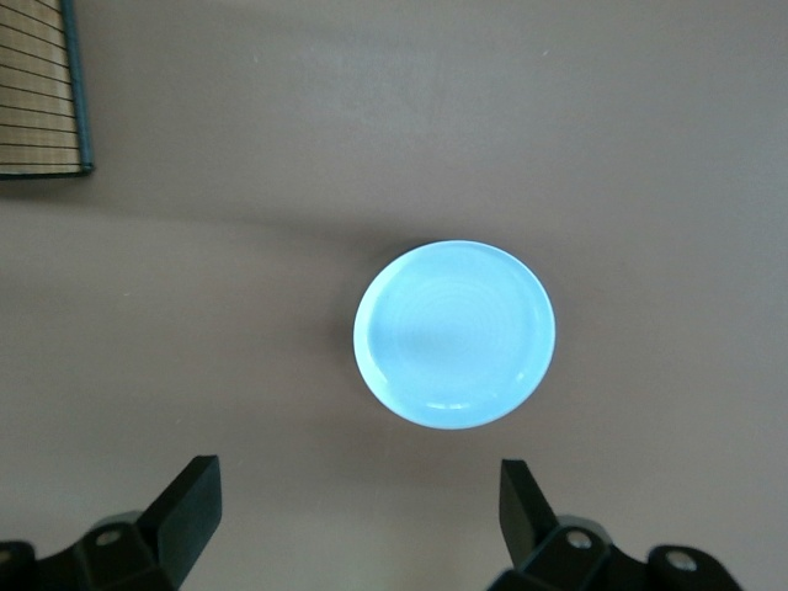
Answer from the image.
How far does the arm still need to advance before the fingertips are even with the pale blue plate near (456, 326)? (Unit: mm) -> 288 mm
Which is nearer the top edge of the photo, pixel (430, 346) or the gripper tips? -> pixel (430, 346)
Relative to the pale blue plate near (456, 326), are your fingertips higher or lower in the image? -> lower
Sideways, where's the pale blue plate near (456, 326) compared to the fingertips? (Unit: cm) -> right by 6.9 cm
